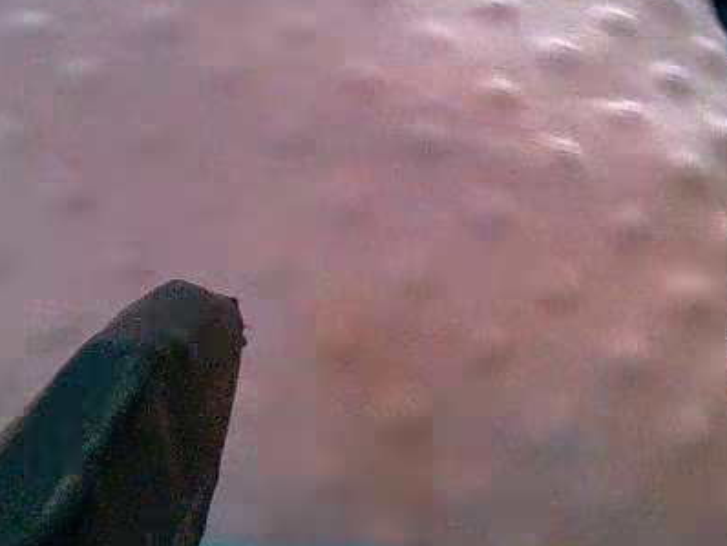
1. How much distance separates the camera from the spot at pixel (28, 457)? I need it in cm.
6.4 centimetres
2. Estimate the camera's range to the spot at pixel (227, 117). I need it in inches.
5.6 inches
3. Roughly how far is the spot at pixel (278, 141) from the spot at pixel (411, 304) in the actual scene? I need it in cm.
4.0 centimetres
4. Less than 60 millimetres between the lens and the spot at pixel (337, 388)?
no
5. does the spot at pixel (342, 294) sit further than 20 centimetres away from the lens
no
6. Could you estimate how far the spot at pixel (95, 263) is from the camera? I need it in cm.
13.5 centimetres
